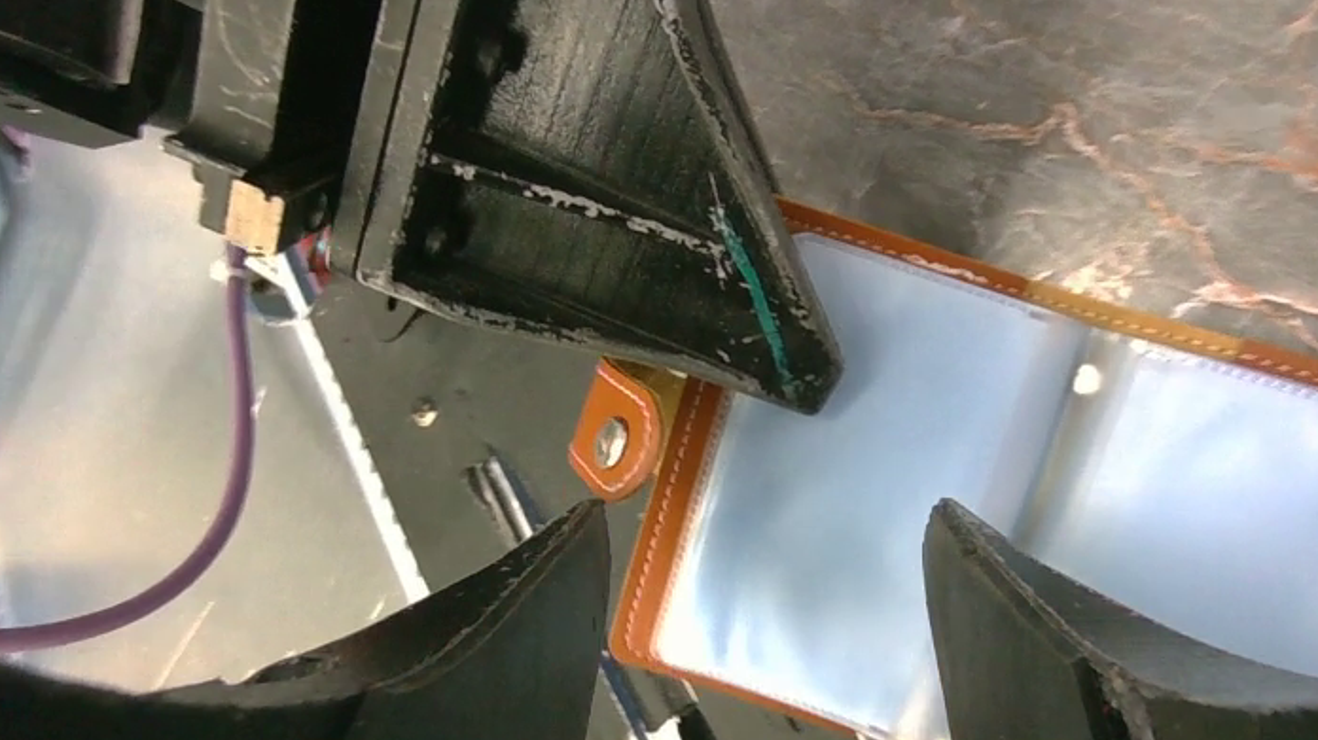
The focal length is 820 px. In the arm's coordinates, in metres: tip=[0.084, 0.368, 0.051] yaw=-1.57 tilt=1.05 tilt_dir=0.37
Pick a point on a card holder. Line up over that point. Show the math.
Card holder: pixel (1317, 510)
Where the gripper would land: (816, 510)
Gap right in the image ~ 0.085 m
Gap up in the image ~ 0.001 m
Image right, in the arm's axes = (cos(yaw), sin(yaw)) = (cos(-1.57), sin(-1.57)) = (0.001, -1.000)
Image up, in the arm's axes = (-sin(yaw), cos(yaw)) = (1.000, 0.001)
Move = gap right * image right + gap up * image up = 0.085 * (0.001, -1.000) + 0.001 * (1.000, 0.001) = (0.001, -0.085) m
New position = tip + move = (0.084, 0.368) + (0.001, -0.085) = (0.085, 0.283) m
Length of the move = sqrt(0.001**2 + (-0.085)**2) = 0.085 m
Already lined up (within 0.02 m)? 0.085 >= 0.02, so no
